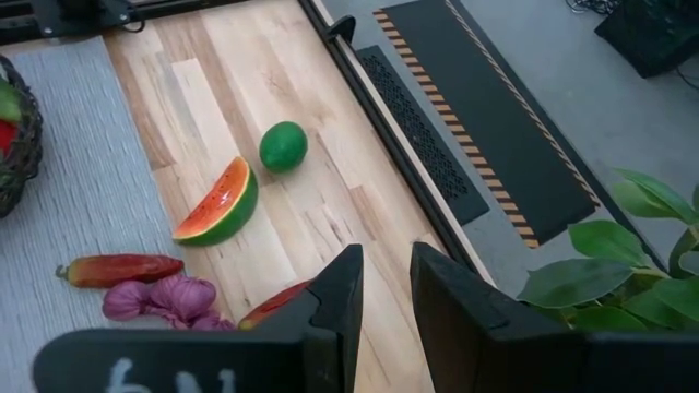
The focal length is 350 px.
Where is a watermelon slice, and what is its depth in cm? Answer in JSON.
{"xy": [222, 213], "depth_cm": 47.1}
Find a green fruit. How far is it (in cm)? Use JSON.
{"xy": [285, 141], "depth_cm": 51.3}
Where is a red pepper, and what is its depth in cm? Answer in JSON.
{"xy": [101, 271], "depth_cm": 42.3}
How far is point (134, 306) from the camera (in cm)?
40.6
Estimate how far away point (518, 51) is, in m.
2.029
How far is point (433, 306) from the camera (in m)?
0.091
